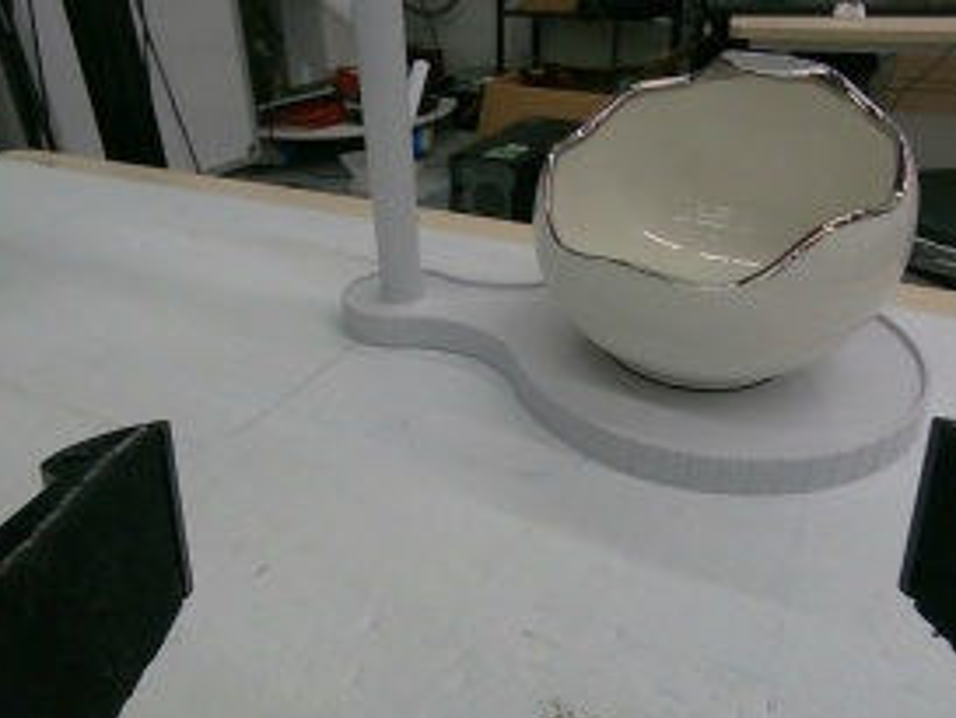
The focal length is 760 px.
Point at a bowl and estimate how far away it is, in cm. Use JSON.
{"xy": [726, 225], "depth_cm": 30.3}
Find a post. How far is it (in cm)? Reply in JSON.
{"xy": [386, 141], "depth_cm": 31.9}
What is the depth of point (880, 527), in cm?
24.3
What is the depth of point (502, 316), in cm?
34.2
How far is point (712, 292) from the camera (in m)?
0.23
